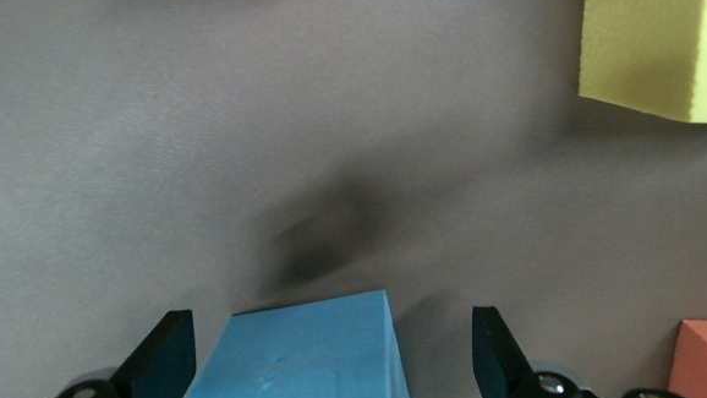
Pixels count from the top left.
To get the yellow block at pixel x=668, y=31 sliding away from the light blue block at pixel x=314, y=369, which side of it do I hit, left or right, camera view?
left
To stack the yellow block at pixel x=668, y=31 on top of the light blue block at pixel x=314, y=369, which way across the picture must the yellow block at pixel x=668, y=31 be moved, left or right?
left
